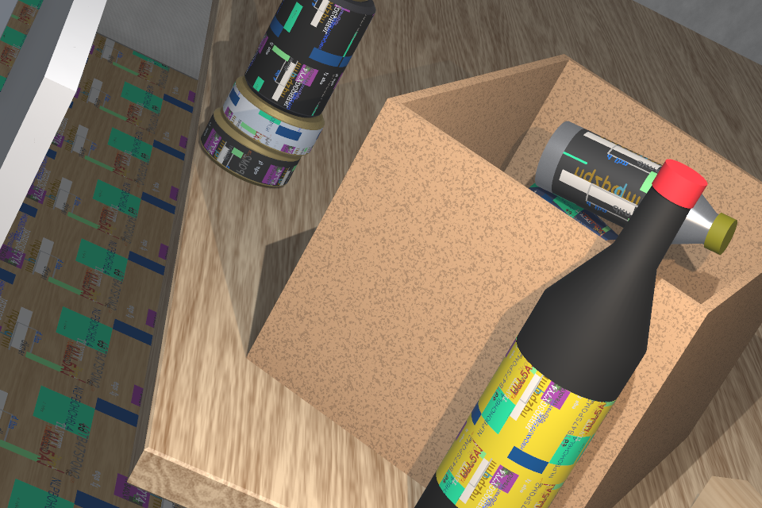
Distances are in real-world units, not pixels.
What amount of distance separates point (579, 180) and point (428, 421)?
274mm

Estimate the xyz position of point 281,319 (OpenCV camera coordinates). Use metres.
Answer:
(-0.070, 0.046, 1.470)

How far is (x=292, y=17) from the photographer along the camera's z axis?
5.683 ft

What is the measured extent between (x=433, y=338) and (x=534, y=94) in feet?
1.168

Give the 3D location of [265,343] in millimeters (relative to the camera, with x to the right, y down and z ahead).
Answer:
(-82, 63, 1478)

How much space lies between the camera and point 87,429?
308.7 centimetres

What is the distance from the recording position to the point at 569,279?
4.331 feet

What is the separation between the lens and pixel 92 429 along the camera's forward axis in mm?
3093

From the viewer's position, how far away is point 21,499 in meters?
2.840

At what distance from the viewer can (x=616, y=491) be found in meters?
1.523

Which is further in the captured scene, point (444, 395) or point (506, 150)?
point (506, 150)

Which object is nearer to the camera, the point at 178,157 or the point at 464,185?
the point at 464,185

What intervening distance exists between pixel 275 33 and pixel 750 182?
412 mm

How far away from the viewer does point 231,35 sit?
82.79 inches

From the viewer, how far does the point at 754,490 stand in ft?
5.311

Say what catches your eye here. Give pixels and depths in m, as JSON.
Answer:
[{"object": "can", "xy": [270, 123], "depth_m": 1.751}]

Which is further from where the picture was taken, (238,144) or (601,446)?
(238,144)

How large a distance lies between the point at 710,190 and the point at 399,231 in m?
0.392
